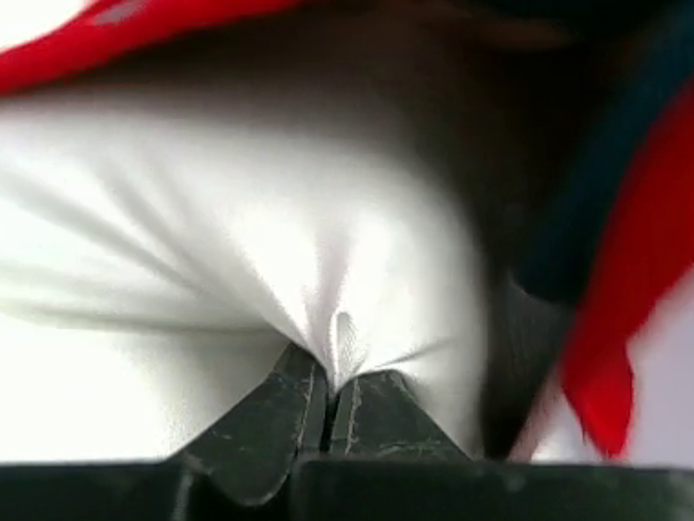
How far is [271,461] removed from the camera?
0.262 ft

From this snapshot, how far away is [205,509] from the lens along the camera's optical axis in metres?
0.04

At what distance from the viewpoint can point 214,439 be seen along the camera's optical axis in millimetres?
88

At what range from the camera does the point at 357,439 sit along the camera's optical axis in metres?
0.09

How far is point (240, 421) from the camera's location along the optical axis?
0.09 m

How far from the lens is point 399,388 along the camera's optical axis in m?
0.11

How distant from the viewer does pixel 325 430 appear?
95 mm

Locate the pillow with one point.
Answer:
(75, 238)

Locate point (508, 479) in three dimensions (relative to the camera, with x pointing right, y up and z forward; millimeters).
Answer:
(8, -10, 34)

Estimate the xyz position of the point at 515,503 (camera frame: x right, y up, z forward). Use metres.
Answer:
(0.008, -0.011, 0.033)

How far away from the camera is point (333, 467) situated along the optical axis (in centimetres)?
3.6
